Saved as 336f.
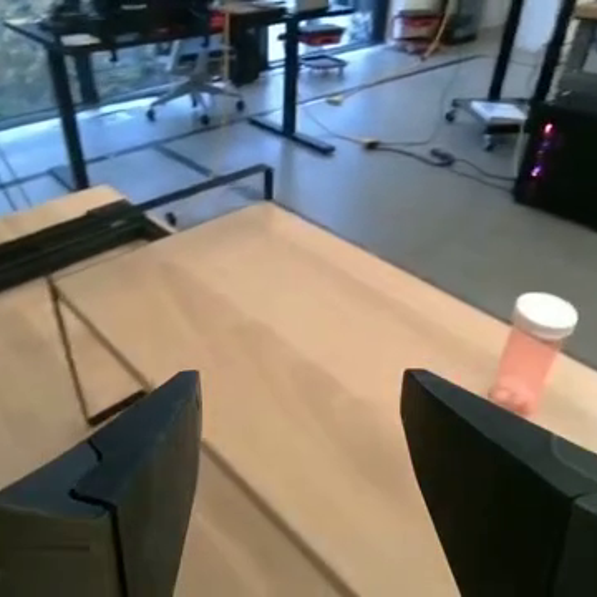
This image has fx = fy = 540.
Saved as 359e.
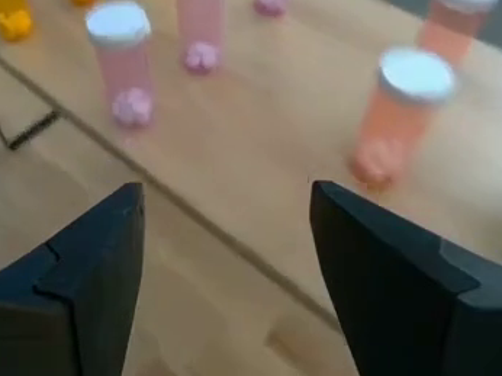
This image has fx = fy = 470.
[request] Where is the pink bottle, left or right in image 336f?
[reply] right
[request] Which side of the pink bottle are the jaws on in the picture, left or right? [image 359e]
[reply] right
